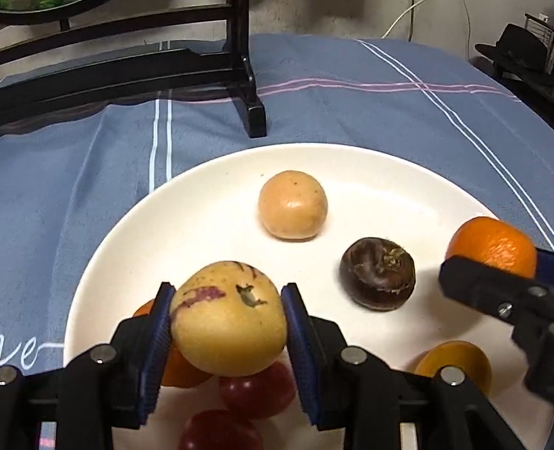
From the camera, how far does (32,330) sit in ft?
0.489

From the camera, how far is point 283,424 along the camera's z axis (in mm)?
133

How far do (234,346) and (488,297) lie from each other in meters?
0.091

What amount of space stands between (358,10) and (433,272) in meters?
0.978

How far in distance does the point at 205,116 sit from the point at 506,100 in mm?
424

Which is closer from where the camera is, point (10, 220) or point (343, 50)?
point (10, 220)

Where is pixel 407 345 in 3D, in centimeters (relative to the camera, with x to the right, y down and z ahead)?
(7.1, 6.4, 16.3)

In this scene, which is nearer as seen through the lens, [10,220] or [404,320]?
[404,320]

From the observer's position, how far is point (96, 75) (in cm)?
28.0

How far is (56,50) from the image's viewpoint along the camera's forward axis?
74.0 cm

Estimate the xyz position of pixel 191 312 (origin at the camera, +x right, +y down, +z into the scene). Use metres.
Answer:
(-0.025, 0.026, 0.096)

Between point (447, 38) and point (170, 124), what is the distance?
1.144 meters

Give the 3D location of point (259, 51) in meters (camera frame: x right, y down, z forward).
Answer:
(-0.019, -0.239, 0.424)

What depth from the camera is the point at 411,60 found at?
1.416 feet

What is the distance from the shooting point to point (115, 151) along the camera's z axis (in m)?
0.257

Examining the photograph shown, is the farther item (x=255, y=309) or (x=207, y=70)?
(x=207, y=70)

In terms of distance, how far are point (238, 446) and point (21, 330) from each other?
0.141 m

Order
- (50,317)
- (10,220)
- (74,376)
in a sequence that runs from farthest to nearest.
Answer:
1. (10,220)
2. (50,317)
3. (74,376)

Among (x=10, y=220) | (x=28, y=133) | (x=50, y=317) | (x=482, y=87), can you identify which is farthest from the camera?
(x=482, y=87)

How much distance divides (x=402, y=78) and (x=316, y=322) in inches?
15.15

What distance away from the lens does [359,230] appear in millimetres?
215

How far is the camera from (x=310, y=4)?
0.845 metres

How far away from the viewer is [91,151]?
24.7 centimetres
